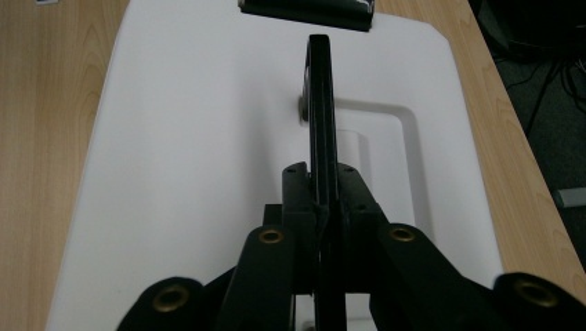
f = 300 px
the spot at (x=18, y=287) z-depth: 0.230 m.
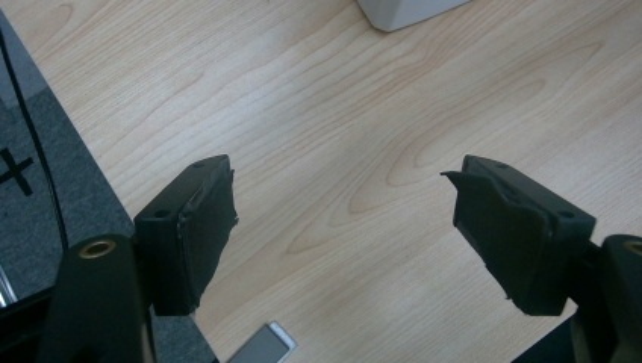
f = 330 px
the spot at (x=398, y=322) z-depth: 0.201 m.
